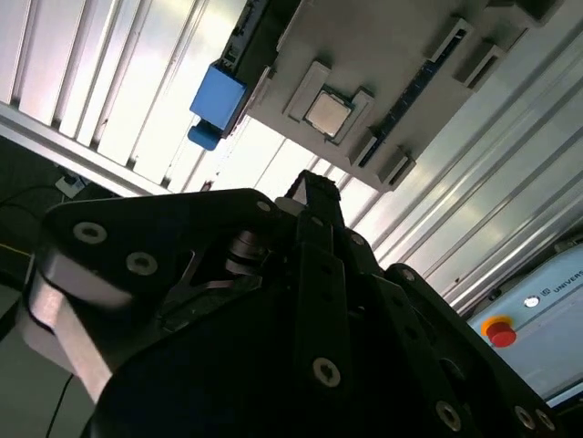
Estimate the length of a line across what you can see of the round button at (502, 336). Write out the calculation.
Physical size ≈ 3.0 cm
Edges: (493, 324), (509, 345)
Size in the image = √((509 - 493)² + (345 - 324)²) = 26 px
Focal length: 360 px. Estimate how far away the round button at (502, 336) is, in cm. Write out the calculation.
Distance from the camera = focal length × physical size / size in the image = 360 × 3.0 / 26 = 41.5 cm
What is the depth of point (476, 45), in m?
0.30
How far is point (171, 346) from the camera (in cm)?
6.3
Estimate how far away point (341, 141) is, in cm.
34.3
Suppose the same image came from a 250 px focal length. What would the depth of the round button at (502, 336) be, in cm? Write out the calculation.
Distance from the camera = focal length × physical size / size in the image = 250 × 3.0 / 26 = 28.8 cm
